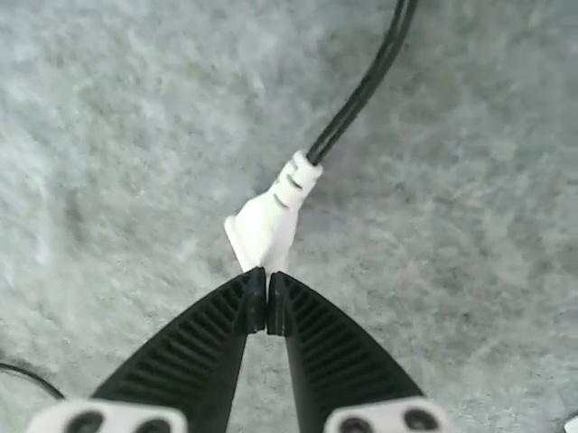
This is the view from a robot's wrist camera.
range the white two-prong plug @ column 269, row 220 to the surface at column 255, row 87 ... 0.039 m
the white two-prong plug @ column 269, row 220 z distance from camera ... 0.124 m
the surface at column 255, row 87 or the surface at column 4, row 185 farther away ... the surface at column 4, row 185
